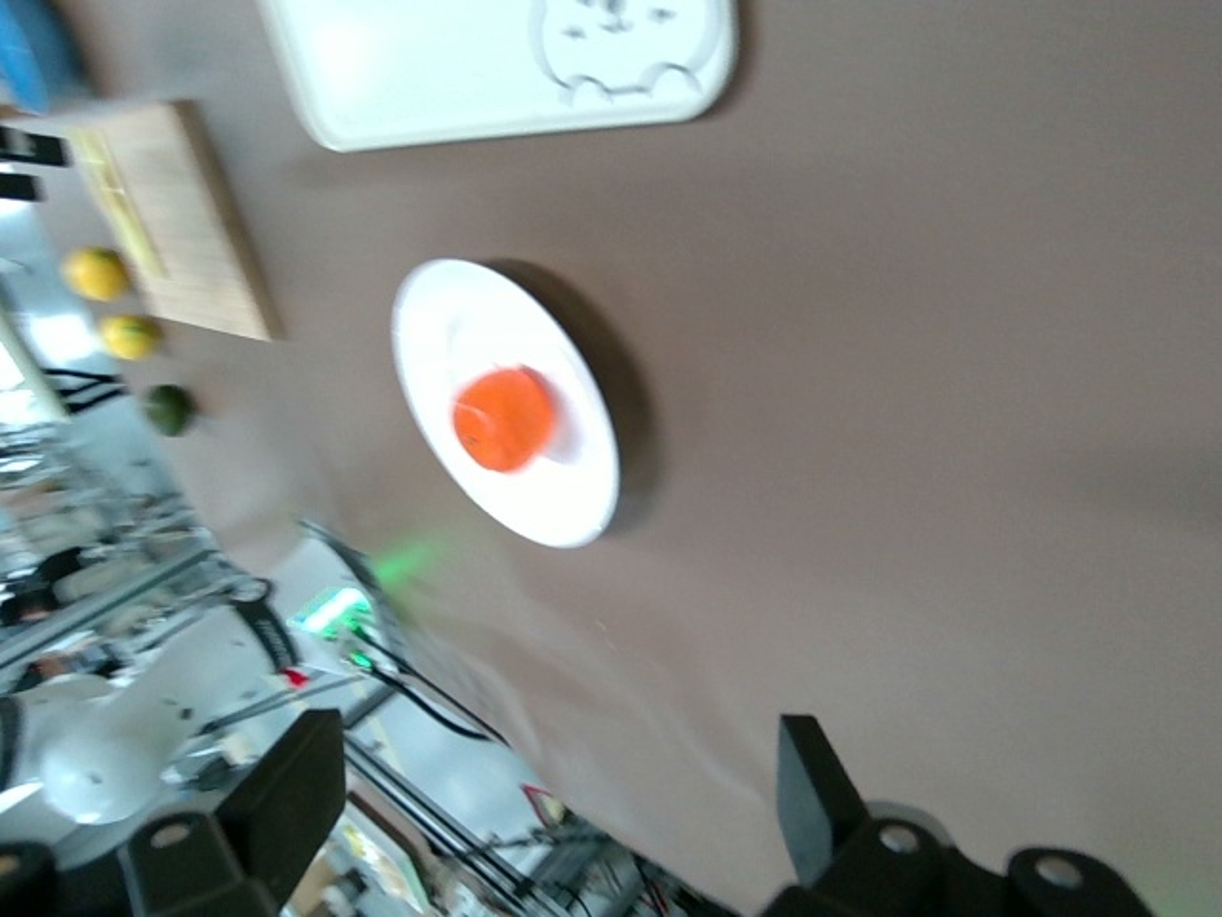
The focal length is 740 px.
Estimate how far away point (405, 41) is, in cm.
45.3
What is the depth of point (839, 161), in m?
0.320
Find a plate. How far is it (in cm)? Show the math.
Pixel: (464, 323)
Opposite edges: (417, 268), (595, 535)
Span in the image = sqrt((595 - 417)^2 + (535 - 268)^2) = 321 px
Actual span ≈ 21.9 cm
Depth = focal length * actual span / span in the image = 740 * 21.9 / 321 = 50.5 cm
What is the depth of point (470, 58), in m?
0.425
